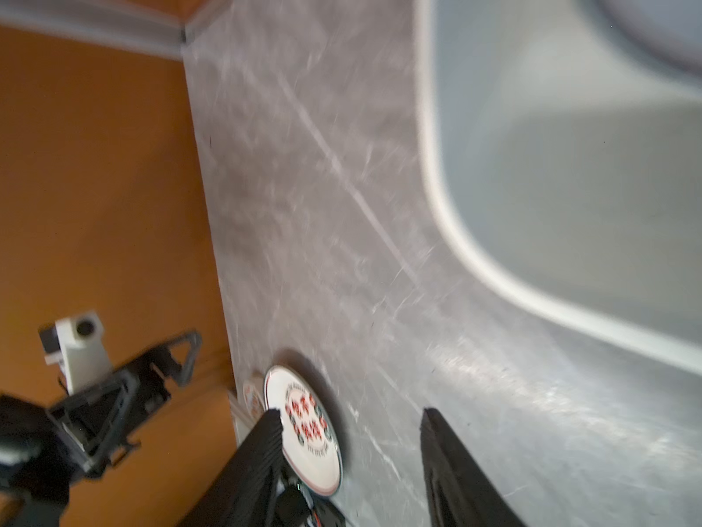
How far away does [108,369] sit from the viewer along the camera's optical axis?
0.348 metres

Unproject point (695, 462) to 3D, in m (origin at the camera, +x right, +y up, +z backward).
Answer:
(0.200, -0.107, -0.175)

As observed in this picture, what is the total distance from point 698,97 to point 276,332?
1.637ft

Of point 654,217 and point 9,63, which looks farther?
point 9,63

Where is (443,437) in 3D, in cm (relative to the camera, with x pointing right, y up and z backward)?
(2.4, -4.3, -7.9)

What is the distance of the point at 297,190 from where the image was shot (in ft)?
1.234

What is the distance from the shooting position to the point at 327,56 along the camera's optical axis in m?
0.294

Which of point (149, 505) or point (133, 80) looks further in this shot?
point (149, 505)

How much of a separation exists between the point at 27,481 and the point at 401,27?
542 millimetres

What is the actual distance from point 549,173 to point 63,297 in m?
0.681

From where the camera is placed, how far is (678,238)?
6.14 inches

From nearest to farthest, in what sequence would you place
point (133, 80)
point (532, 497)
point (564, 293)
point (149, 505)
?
point (564, 293), point (532, 497), point (133, 80), point (149, 505)

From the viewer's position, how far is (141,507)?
25.11 inches

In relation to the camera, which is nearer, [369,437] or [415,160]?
[415,160]

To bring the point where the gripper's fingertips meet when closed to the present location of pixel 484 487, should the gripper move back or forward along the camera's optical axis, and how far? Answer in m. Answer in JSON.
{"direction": "back", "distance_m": 0.031}

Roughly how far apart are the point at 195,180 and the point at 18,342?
36.4 centimetres

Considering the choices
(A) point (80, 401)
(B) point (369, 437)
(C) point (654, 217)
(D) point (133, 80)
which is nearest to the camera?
(C) point (654, 217)

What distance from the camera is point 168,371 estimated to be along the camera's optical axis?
15.16 inches

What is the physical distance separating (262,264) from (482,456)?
14.76 inches

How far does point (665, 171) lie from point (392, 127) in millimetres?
181

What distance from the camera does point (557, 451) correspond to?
22.8 centimetres

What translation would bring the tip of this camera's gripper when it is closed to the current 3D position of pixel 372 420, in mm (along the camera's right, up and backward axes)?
(28, -135, -278)

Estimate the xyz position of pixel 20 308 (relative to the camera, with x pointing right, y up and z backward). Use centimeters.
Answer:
(-51.2, -6.6, -45.8)

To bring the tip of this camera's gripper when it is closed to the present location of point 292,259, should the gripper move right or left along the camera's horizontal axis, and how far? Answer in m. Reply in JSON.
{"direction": "left", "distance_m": 0.082}

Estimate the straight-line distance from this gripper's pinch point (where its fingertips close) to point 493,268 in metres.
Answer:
0.093

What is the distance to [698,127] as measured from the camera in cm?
14.2

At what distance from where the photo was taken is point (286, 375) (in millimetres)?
473
